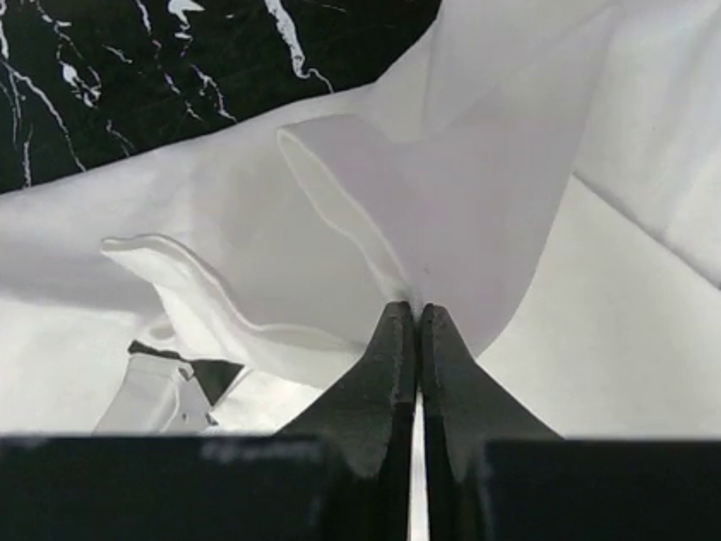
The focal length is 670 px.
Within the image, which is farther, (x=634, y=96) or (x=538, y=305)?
(x=538, y=305)

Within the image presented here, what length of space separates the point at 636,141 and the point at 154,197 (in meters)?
0.187

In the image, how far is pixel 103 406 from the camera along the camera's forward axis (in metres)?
0.320

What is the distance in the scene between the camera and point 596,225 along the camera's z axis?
24.1 centimetres

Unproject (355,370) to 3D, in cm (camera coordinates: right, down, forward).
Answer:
(-0.1, 1.5, 10.6)

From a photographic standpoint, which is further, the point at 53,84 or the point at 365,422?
the point at 53,84

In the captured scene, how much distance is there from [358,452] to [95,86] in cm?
24.6

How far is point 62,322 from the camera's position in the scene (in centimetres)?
31.0

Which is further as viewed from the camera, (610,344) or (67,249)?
(67,249)

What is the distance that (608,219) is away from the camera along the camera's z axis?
23.9cm

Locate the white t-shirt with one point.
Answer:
(471,192)

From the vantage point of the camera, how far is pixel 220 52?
25.8 cm

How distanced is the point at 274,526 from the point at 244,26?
246 mm

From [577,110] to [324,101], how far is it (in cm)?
9.3

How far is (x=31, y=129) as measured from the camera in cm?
28.8

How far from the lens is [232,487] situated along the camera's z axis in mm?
34

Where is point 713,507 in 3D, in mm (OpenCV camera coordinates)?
(17, 11, 31)

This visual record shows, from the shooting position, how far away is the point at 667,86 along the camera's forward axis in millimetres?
219
